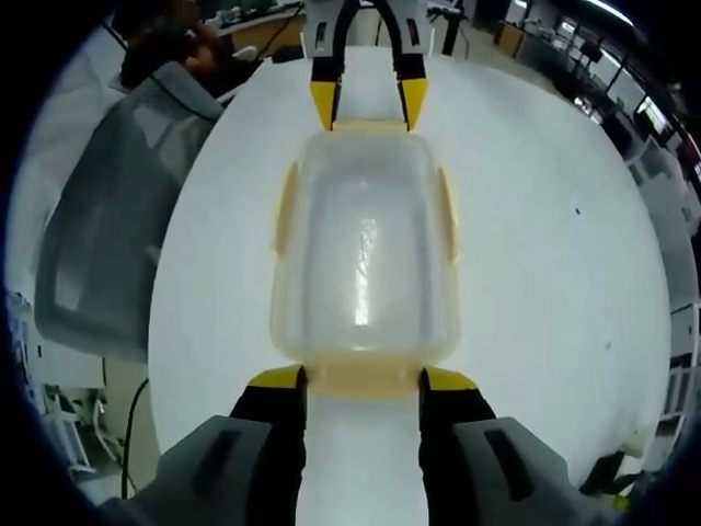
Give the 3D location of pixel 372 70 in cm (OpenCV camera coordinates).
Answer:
(2.5, -37.8, 33.0)

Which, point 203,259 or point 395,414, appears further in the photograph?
point 203,259

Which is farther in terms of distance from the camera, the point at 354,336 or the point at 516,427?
the point at 354,336

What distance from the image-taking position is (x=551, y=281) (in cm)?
19.9

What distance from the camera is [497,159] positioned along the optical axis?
252 mm

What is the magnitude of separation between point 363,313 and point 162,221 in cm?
53.3

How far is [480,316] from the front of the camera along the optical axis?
19.0 centimetres

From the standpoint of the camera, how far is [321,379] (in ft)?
0.37

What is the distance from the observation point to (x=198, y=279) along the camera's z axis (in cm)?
20.2

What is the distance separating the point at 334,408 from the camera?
167 mm

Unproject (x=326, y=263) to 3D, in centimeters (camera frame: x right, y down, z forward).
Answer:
(-3.0, -0.3, 20.6)

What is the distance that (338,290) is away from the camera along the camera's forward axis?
19.7 centimetres

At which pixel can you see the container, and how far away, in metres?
(364, 247), 0.211 metres

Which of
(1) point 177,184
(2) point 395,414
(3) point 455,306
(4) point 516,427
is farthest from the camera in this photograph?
(1) point 177,184

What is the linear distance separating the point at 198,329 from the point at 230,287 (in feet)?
0.19

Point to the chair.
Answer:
[105,235]

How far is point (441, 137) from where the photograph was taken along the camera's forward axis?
0.857ft

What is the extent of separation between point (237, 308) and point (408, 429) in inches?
7.40

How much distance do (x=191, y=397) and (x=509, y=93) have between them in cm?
76.2
